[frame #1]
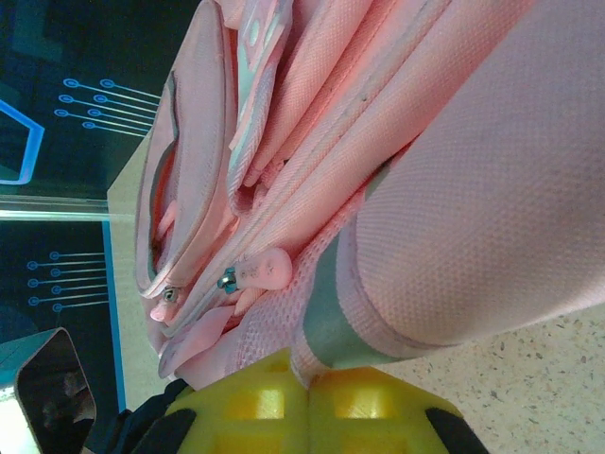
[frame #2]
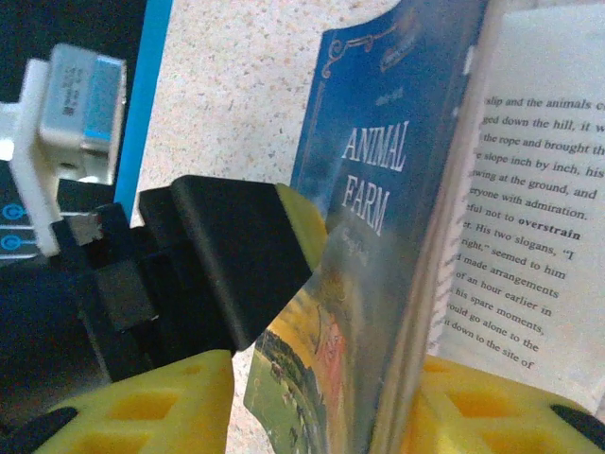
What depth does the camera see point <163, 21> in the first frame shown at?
Approximately 41.5cm

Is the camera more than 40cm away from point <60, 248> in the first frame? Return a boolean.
True

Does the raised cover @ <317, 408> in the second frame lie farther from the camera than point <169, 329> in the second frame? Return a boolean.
True

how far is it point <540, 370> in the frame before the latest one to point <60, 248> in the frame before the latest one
Approximately 88.4cm

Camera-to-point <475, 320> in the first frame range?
Approximately 6.2cm

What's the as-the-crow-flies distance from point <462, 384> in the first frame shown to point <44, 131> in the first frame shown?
Approximately 65.0cm

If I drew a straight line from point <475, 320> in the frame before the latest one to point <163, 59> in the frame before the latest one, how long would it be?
Approximately 51.5cm

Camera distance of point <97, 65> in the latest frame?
Approximately 13.8cm

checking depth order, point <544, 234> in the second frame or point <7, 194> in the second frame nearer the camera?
Point <544, 234> in the second frame

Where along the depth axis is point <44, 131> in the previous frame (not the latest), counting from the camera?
Approximately 56.4cm

